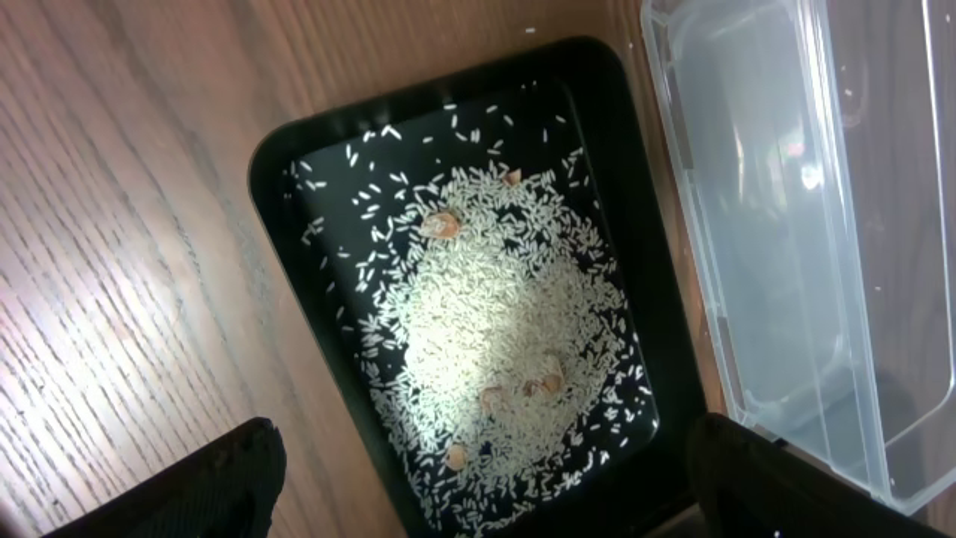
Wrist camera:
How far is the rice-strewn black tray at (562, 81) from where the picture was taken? 276 mm
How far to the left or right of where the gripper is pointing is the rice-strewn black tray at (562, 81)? right 46 mm
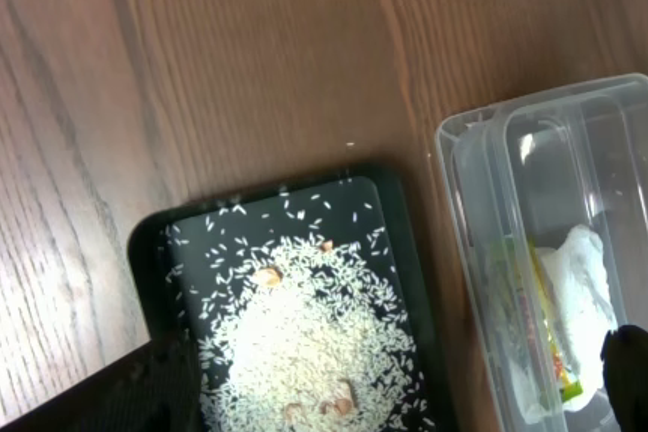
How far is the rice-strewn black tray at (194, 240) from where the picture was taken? 358 mm
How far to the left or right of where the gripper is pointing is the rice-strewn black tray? left 150 mm
